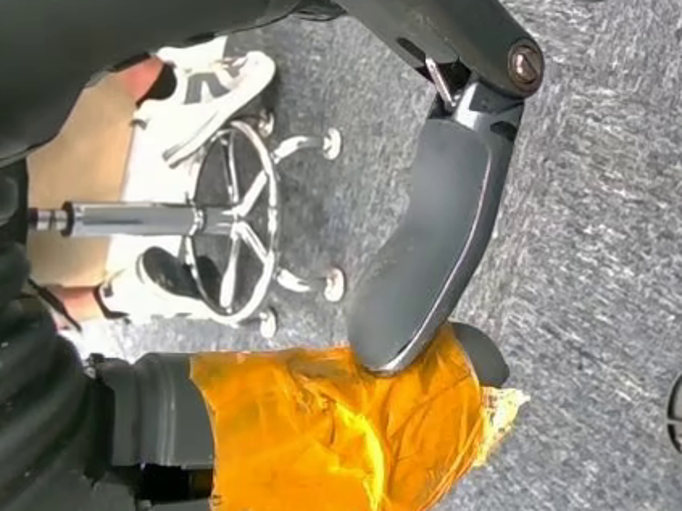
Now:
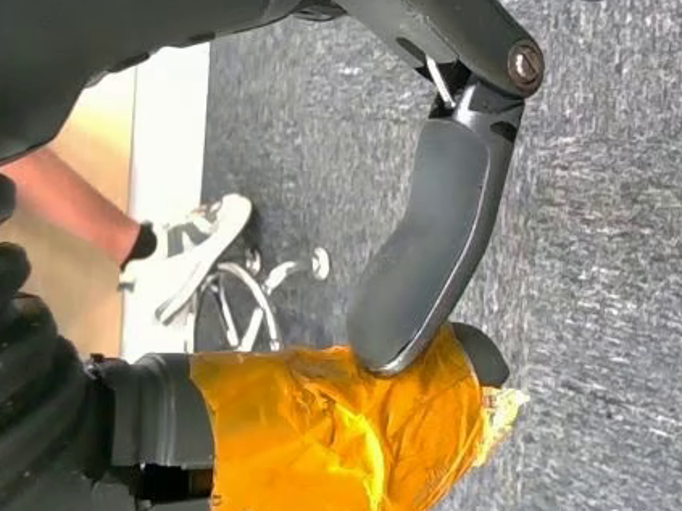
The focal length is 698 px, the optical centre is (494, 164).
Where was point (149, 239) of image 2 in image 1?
[169, 80]
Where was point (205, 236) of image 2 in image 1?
[225, 90]
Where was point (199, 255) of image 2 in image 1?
[215, 107]
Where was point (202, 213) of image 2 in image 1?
[225, 65]
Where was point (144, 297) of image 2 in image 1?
[155, 140]
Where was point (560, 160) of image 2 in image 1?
[594, 110]
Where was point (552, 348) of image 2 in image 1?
[540, 290]
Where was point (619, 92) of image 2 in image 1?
[673, 59]
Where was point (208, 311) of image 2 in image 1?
[214, 162]
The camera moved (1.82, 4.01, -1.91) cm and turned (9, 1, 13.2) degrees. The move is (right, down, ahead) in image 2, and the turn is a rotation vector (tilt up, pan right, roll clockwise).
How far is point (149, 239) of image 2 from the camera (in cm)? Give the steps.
Same point in image 1: (169, 80)
Lens distortion: small
Without the rotation = (169, 80) rotated by (-9, -1, -13.2) degrees = (155, 267)
Parallax in y = 267 − 239 = 28 px
Pixels from centre = 267 − 164 = 103 px
Depth = (focal length × move down − pixels from centre × move ahead) / parallax = (698 × 4.01 − 103 × (-1.91)) / 28 = (2798.98 − (-196.73)) / 28 = 2995.71 / 28 = 107.0 cm
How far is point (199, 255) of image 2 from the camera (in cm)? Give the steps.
Same point in image 1: (215, 107)
Lens distortion: small
Without the rotation = (215, 107) rotated by (-9, -1, -13.2) degrees = (206, 284)
Parallax in y = 284 − 255 = 29 px
Pixels from centre = 284 − 164 = 120 px
Depth = (focal length × move down − pixels from centre × move ahead) / parallax = (698 × 4.01 − 120 × (-1.91)) / 29 = (2798.98 − (-229.2)) / 29 = 3028.18 / 29 = 104.4 cm
